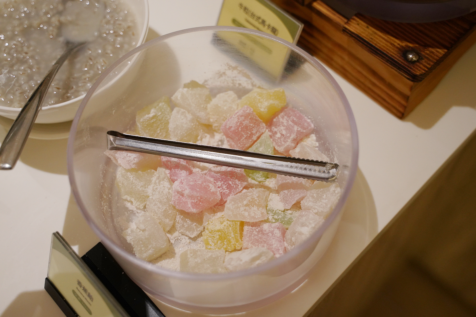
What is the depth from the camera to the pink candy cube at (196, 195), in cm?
43.2
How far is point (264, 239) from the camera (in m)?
0.419
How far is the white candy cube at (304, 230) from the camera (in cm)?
42.6
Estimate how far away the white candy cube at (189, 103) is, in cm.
47.6
